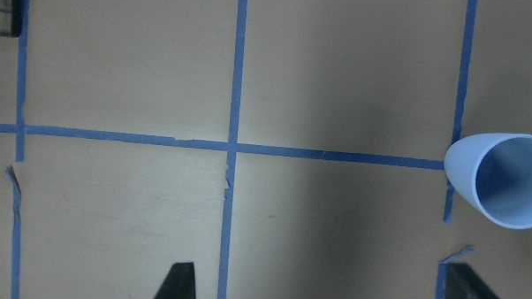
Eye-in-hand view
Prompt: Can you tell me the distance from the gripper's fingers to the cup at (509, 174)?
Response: My estimate: 33 centimetres.

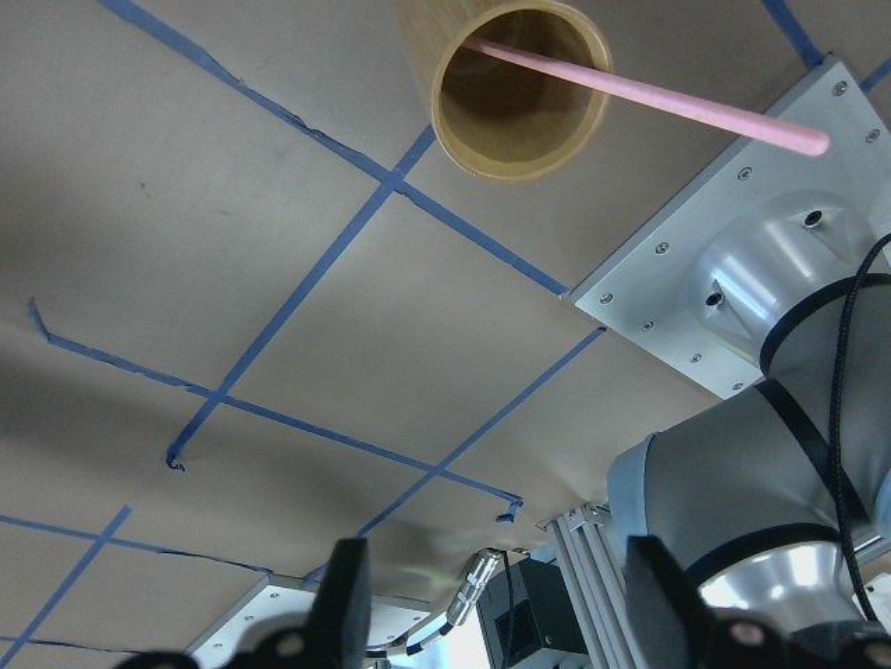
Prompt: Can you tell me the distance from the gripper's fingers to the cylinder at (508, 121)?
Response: My estimate: 24 centimetres.

